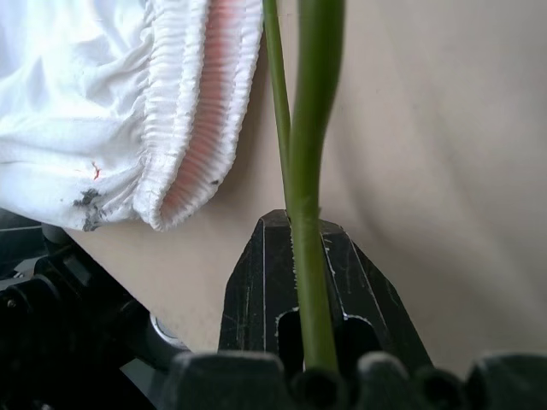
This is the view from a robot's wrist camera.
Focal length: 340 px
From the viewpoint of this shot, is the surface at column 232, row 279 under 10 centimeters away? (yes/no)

yes

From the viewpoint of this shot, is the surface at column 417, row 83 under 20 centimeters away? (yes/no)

yes

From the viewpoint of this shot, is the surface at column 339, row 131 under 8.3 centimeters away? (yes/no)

no

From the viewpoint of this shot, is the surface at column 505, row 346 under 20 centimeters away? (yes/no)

yes

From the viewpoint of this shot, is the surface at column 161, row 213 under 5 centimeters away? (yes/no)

no

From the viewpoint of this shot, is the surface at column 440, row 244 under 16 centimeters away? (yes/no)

yes

